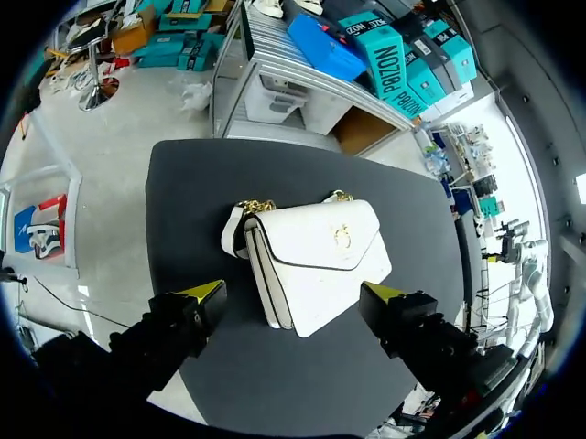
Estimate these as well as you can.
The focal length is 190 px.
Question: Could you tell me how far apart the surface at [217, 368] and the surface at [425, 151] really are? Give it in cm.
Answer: In the real scene, the surface at [217, 368] and the surface at [425, 151] are separated by 450.9 cm, point to point.

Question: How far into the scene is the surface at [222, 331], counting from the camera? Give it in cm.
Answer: The surface at [222, 331] appears at a camera distance of 18.4 cm.

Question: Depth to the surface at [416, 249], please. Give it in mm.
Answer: The distance between the lens and the surface at [416, 249] is 441 mm.

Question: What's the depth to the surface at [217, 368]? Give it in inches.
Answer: Along the camera's viewing axis, the surface at [217, 368] is 6.4 in out.

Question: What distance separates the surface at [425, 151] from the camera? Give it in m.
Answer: The surface at [425, 151] has a depth from the camera of 3.232 m.

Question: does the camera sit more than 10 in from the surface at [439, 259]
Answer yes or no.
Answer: Yes

